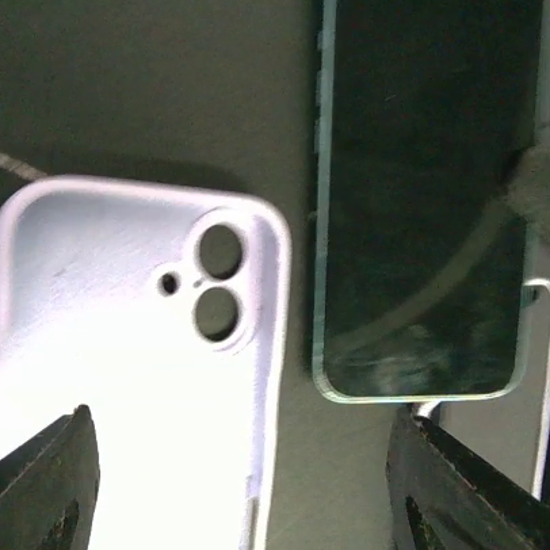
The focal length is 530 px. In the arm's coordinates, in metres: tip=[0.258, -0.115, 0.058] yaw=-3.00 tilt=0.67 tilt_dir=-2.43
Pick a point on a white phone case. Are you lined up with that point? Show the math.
White phone case: pixel (86, 329)
Spot straight below the gripper: (132, 368)
Error right in the image: about -0.011 m
Error up in the image: about 0.012 m
Image right, in the arm's axes = (cos(yaw), sin(yaw)) = (cos(-3.00), sin(-3.00)) = (-0.990, -0.141)
Image up, in the arm's axes = (-sin(yaw), cos(yaw)) = (0.141, -0.990)
Move = error right * image right + error up * image up = -0.011 * (-0.990, -0.141) + 0.012 * (0.141, -0.990) = (0.013, -0.010) m
Goal = tip + move = (0.258, -0.115) + (0.013, -0.010) = (0.271, -0.125) m
Length of the move = sqrt(0.013^2 + (-0.010)^2) = 0.016 m
Lined up (within 0.02 m)? 0.016 < 0.02, so yes
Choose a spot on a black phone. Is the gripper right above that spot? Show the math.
Black phone: pixel (432, 83)
Spot straight below the gripper: (132, 368)
Error right in the image: about 0.101 m
Error up in the image: about 0.084 m
Image right, in the arm's axes = (cos(yaw), sin(yaw)) = (cos(-3.00), sin(-3.00)) = (-0.990, -0.141)
Image up, in the arm's axes = (-sin(yaw), cos(yaw)) = (0.141, -0.990)
Move = error right * image right + error up * image up = 0.101 * (-0.990, -0.141) + 0.084 * (0.141, -0.990) = (-0.088, -0.097) m
Goal = tip + move = (0.258, -0.115) + (-0.088, -0.097) = (0.170, -0.212) m
Length of the move = sqrt((-0.088)^2 + (-0.097)^2) = 0.131 m
Lined up (within 0.02 m)? 0.131 >= 0.02, so no
